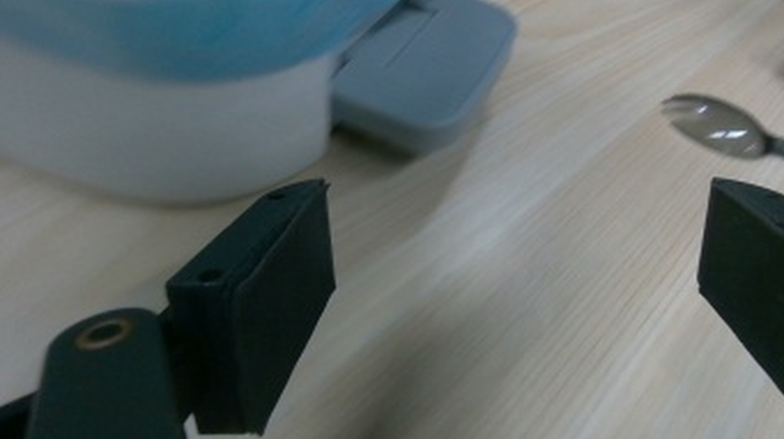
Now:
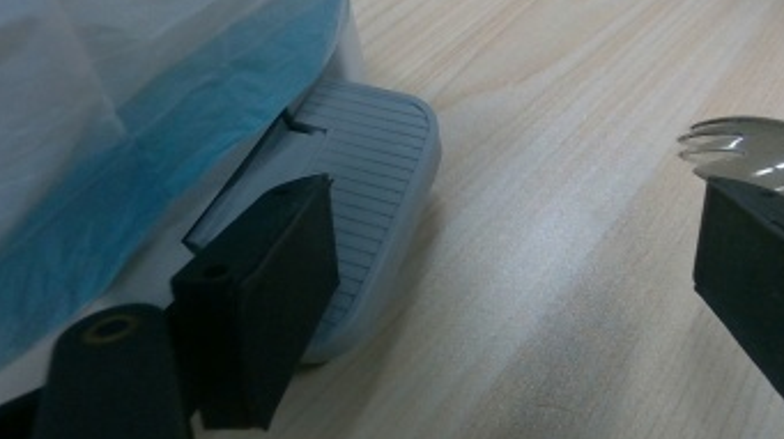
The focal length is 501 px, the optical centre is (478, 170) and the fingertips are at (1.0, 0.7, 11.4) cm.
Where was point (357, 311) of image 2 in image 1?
[455, 117]
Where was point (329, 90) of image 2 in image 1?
out of view
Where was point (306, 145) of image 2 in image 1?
[419, 20]
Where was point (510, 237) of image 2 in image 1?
[537, 135]
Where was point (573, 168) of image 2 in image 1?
[588, 102]
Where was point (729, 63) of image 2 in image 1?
[702, 64]
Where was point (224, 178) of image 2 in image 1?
[371, 23]
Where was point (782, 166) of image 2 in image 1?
[729, 135]
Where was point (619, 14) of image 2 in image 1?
[630, 13]
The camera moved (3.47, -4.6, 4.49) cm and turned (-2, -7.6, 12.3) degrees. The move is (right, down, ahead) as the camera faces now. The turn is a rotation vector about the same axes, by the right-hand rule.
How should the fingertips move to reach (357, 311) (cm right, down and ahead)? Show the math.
Same point in image 1: (455, 117)
Lens distortion: small
Corrected for the turn = (455, 117) rotated by (2, 7.6, -12.3) degrees = (508, 98)
Parallax in y = 98 - 311 = -213 px
Pixels from centre = 98 - 170 = -72 px
Depth = (focal length × move down - pixels from centre × move ahead) / parallax = (501 × (-4.6) - (-72) × 4.49) / (-213) = (-2304.6 - (-323.28)) / (-213) = -1981.32 / (-213) = 9.3 cm
Right of the camera = (x - centre x) × depth / focal length = (357 - 478) × 9.3 / 501 = -2.2 cm
Down from the camera = (y - centre y) × depth / focal length = (311 - 170) × 9.3 / 501 = 2.6 cm
Offset = (right, down, depth) - fingertips = (-2.2, 2.6, 9.3) - (1.0, 0.7, 11.4) = (-3.2, 1.9, -2.1) cm
Would closing now pinch that exact spot? maybe
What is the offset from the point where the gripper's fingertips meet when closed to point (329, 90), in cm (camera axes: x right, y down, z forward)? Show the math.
Same point in image 1: out of view, so can't triangulate
Depth by eye ≈ 12.2 cm
Right of the camera = (x - centre x) × depth / focal length = (329 - 478) × 12.2 / 501 = -3.6 cm
Down from the camera = (y - centre y) × depth / focal length = (90 - 170) × 12.2 / 501 = -1.9 cm
Offset = (right, down, depth) - fingertips = (-3.6, -1.9, 12.2) - (1.0, 0.7, 11.4) = (-4.6, -2.6, 0.8) cm
Would closing now pinch that exact spot? no
